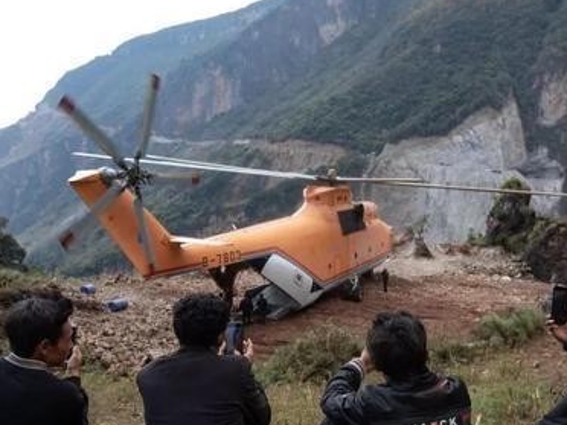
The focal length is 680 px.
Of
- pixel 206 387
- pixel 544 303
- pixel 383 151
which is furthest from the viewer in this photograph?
pixel 383 151

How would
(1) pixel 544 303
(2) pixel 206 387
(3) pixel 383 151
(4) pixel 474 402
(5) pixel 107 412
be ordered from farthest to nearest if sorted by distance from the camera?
(3) pixel 383 151 > (1) pixel 544 303 > (5) pixel 107 412 > (4) pixel 474 402 > (2) pixel 206 387

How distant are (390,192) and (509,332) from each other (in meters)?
57.1

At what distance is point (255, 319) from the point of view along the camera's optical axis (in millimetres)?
13452

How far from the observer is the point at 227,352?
3.97 m

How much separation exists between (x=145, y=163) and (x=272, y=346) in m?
3.74

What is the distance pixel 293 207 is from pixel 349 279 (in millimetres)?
61140

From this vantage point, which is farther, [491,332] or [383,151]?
[383,151]

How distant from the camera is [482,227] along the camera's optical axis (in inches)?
2507

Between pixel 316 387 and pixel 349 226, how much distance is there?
6.78 meters

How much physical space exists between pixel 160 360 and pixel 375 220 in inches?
531

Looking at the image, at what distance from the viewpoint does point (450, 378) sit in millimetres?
3114

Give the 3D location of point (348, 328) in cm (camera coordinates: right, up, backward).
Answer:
(122, -218, -1270)

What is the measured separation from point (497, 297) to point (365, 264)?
3128 millimetres

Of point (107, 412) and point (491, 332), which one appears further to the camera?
point (491, 332)

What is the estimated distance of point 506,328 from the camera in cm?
1017

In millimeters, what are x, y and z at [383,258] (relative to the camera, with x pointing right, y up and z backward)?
(2484, -1136, -16807)

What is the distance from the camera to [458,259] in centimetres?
2237

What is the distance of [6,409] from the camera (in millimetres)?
3107

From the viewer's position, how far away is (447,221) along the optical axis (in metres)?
63.8

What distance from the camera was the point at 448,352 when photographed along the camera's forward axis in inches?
380

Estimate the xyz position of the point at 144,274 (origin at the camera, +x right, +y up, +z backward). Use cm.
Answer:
(-217, -98, -1086)

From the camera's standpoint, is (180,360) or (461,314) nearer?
(180,360)
